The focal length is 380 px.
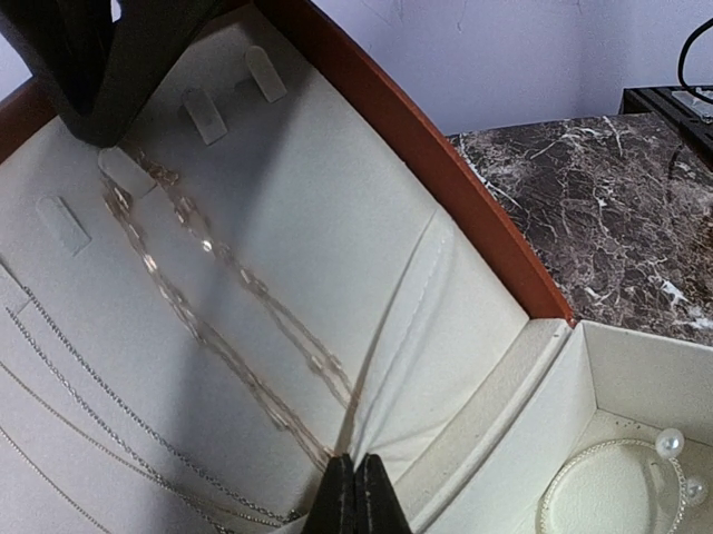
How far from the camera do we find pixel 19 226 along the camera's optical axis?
0.260 feet

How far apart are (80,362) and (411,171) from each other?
114 mm

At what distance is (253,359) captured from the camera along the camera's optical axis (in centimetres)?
10.0

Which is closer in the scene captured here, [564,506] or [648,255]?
[564,506]

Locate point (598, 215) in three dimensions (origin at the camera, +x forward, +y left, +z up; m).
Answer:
(0.235, -0.183, 0.039)

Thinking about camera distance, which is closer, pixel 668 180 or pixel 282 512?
pixel 282 512

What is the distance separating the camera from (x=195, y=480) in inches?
3.52

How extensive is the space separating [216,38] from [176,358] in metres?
0.10

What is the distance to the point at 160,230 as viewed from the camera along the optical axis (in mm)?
96

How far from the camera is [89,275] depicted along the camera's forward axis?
0.288 ft

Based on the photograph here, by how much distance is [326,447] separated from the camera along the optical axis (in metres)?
0.10

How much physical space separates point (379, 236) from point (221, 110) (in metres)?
0.06

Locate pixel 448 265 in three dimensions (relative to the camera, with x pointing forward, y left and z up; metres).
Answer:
(0.119, -0.032, 0.001)

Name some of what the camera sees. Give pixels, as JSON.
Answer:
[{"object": "gold link chain", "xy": [193, 319]}]

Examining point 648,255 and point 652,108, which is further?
point 652,108

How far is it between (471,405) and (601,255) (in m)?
0.17

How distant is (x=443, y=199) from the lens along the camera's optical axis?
0.396ft

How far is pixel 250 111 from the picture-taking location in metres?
0.10
